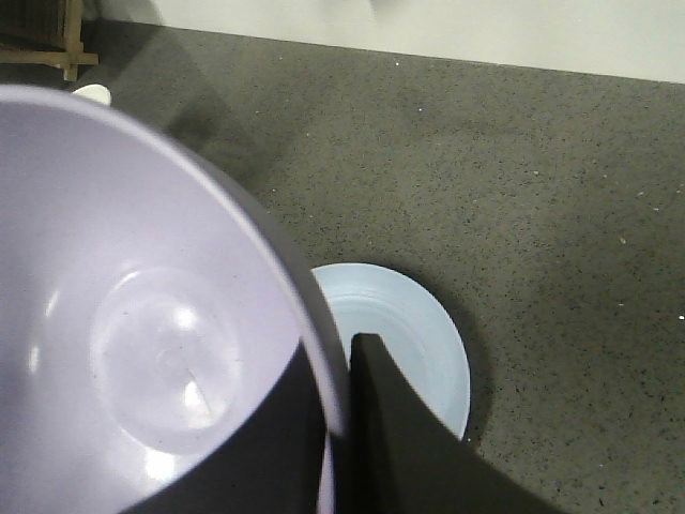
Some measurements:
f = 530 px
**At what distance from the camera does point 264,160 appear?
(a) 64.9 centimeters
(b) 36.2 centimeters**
a

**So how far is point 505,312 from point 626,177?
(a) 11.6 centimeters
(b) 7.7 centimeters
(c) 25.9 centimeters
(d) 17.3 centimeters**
d

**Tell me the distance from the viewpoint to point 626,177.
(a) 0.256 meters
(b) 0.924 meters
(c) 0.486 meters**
c

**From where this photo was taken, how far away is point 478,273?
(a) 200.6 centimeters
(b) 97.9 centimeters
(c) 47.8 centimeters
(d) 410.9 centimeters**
c

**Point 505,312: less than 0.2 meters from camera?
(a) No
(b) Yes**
a

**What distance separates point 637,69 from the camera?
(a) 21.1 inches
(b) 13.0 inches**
a

